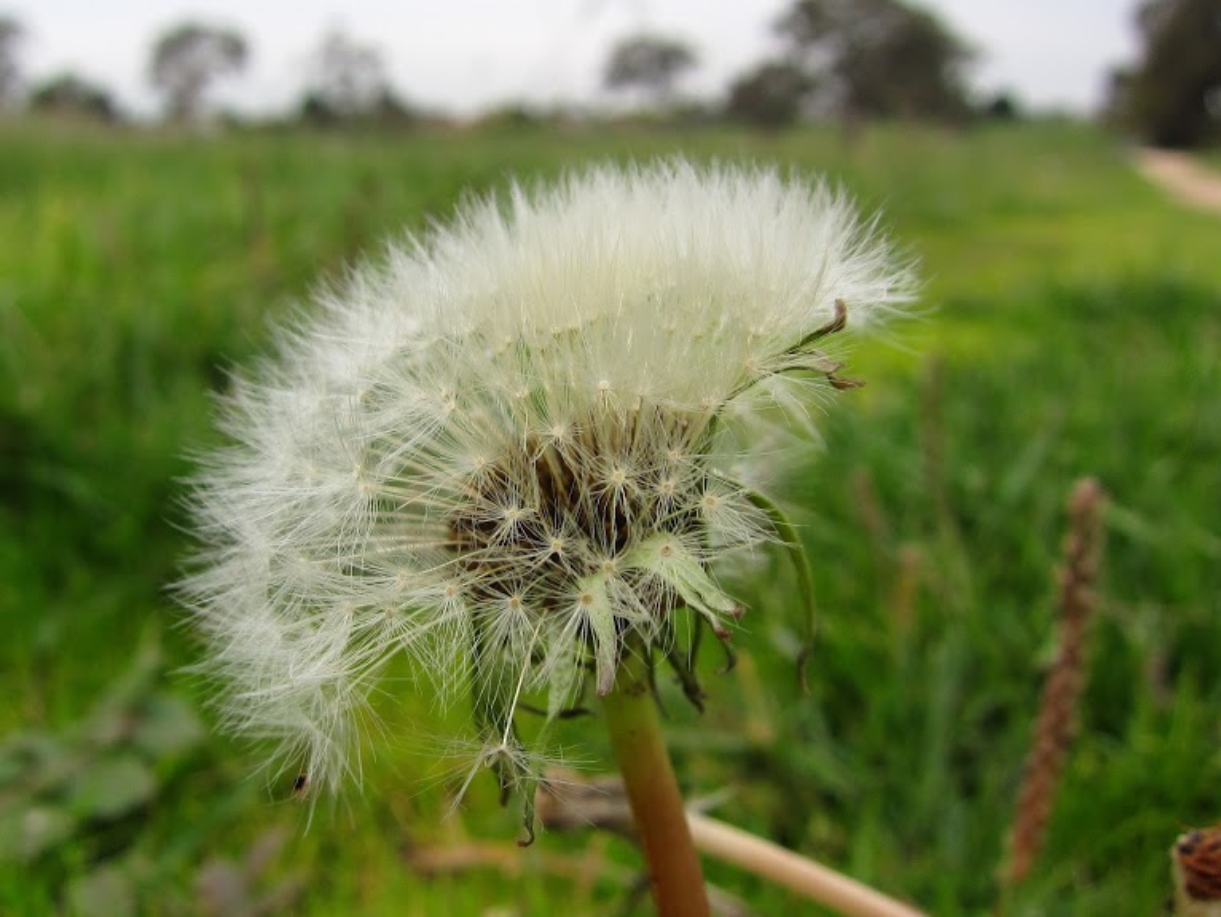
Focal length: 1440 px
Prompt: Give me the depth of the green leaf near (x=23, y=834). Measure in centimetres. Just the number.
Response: 29.1

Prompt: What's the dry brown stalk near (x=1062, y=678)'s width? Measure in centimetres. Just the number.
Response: 0.5

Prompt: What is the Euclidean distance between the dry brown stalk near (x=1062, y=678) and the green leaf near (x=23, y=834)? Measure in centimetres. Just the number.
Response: 20.4

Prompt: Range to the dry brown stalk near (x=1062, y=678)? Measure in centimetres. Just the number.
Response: 20.4

